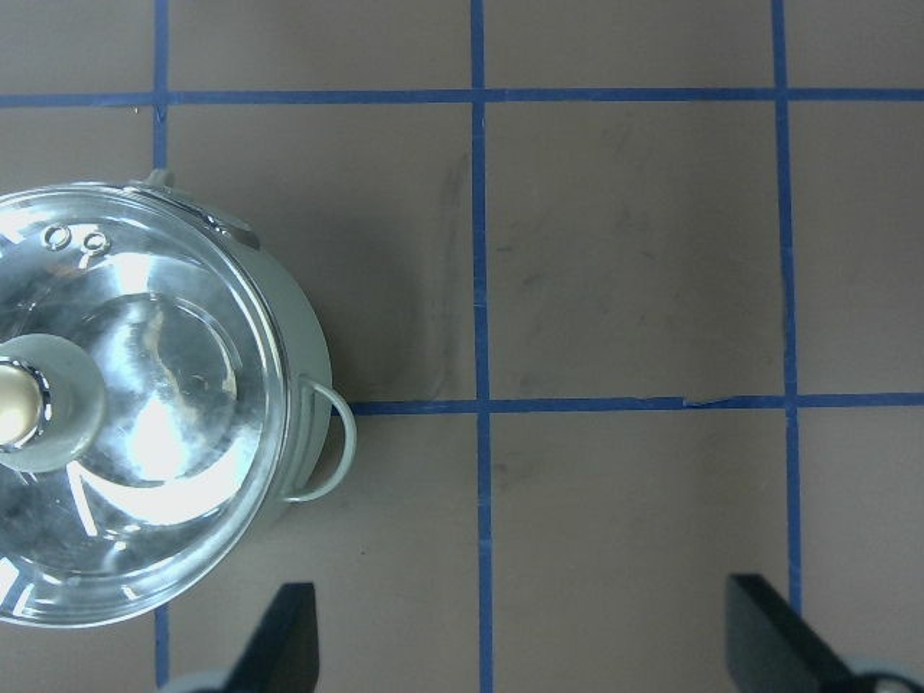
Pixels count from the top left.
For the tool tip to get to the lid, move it 0.23 metres to the left, 0.01 metres up and 0.29 metres forward.
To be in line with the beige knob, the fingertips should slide 0.22 metres to the left.
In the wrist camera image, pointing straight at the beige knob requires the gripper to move up.
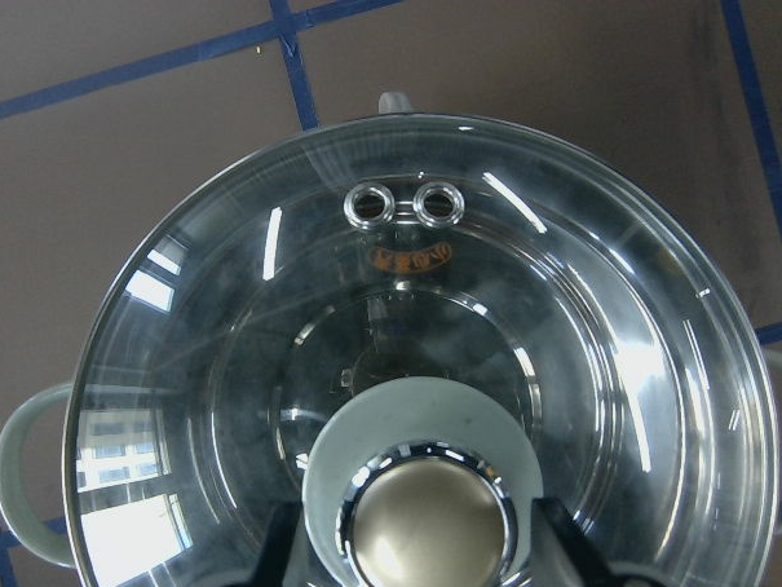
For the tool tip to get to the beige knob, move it 0.00 metres to the right, 0.01 metres up and 0.02 metres back.
